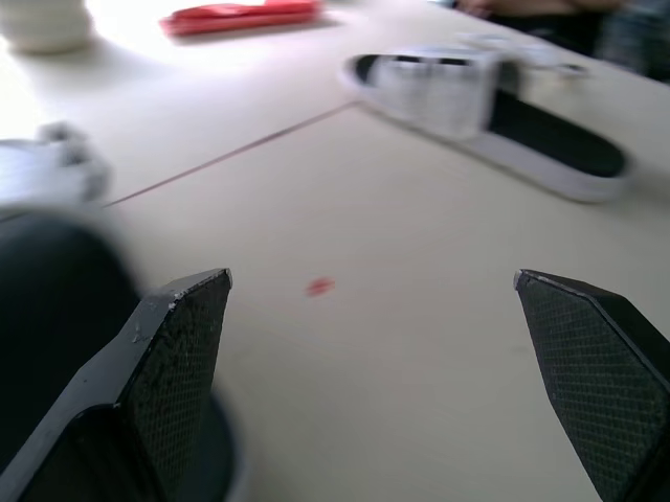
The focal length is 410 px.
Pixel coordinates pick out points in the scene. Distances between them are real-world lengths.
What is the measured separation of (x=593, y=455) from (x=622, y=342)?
2.2cm

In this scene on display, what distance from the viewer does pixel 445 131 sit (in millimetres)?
368

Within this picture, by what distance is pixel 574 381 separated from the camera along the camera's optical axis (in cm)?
7.7

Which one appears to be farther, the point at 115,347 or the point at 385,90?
the point at 385,90

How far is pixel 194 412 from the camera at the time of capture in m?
0.075

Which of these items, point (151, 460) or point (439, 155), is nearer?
point (151, 460)

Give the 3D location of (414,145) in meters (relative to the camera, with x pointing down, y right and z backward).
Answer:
(-0.095, 0.070, -0.372)

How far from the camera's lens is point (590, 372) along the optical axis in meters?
0.072

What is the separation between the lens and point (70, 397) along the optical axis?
0.183 ft

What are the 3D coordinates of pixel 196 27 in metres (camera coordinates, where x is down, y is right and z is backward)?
(-0.273, -0.170, -0.495)

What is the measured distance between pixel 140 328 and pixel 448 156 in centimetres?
34.1

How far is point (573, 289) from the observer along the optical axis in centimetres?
8.1

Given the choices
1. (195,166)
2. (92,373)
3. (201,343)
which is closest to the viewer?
(92,373)

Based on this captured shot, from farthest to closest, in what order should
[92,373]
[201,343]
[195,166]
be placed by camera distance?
[195,166] → [201,343] → [92,373]

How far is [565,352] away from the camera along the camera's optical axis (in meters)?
0.081

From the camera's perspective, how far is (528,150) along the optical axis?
33.8 centimetres

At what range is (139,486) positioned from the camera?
60 mm

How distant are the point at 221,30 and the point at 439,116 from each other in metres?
0.331

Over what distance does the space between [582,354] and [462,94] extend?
315 millimetres

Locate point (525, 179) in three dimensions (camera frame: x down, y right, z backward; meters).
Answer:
(-0.062, 0.164, -0.355)

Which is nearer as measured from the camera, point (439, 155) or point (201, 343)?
point (201, 343)

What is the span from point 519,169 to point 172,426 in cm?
35.1

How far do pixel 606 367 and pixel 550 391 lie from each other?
0.074 feet
